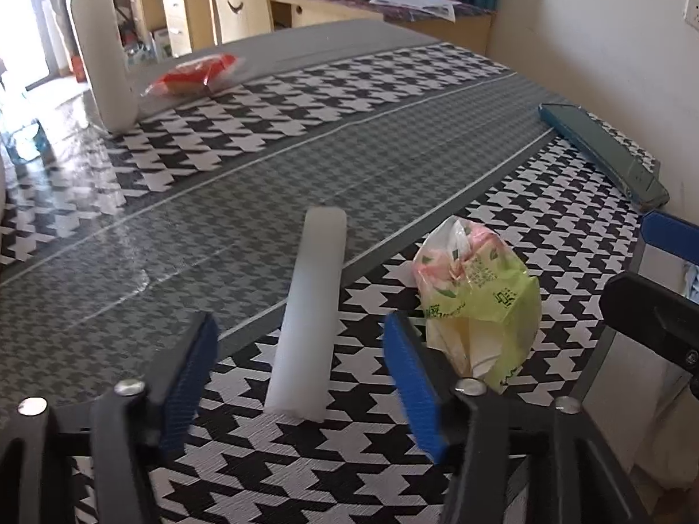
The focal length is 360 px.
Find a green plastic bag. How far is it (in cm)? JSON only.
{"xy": [479, 296], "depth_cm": 11.8}
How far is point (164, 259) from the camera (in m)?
0.177
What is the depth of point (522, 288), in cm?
11.3
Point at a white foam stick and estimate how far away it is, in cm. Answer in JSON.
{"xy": [297, 389], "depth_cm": 12.1}
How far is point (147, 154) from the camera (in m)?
0.249
